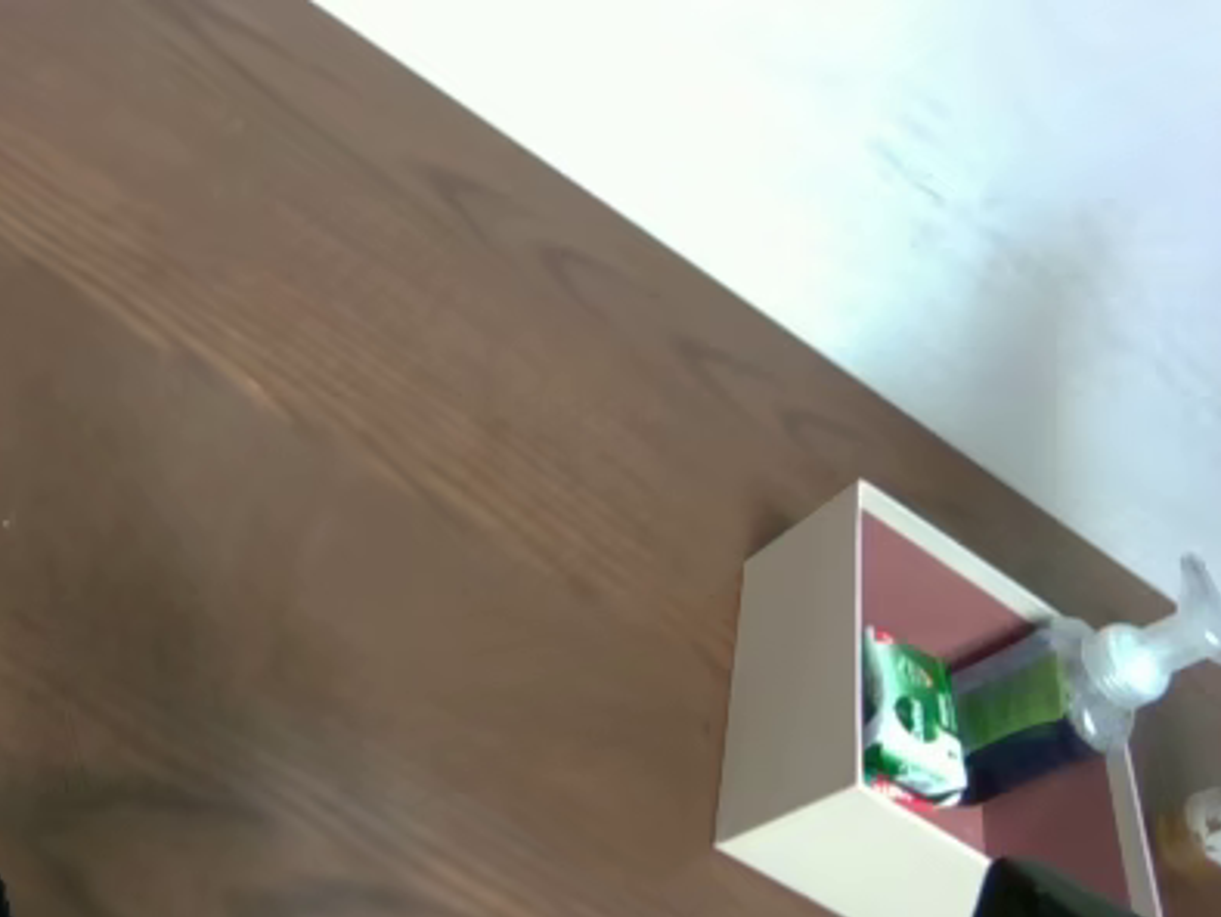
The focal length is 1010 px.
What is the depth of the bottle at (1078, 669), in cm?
50.1
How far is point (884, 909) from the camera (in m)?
0.476
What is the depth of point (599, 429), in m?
0.593
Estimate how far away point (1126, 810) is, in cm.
50.5
